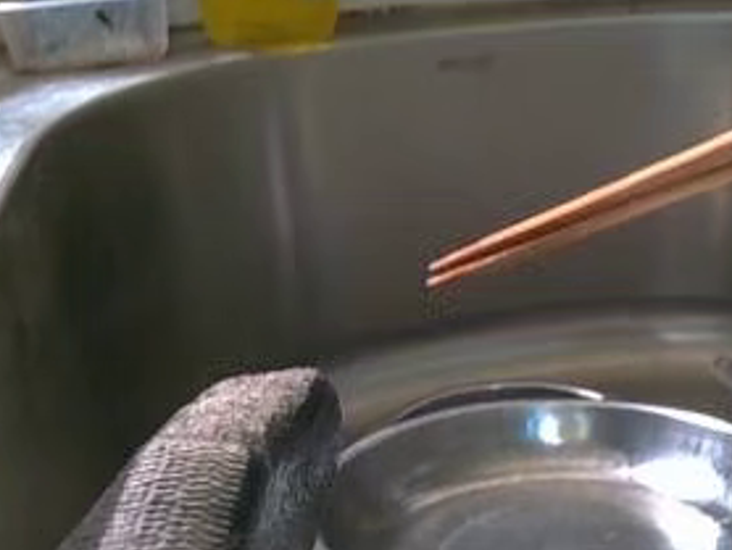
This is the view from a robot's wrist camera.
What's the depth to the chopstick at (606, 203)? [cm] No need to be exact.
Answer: approximately 32 centimetres
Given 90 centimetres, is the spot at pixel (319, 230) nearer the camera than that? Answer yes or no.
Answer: yes
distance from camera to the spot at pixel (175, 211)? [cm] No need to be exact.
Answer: approximately 50 centimetres
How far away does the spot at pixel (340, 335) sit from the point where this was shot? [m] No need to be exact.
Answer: approximately 0.57 metres
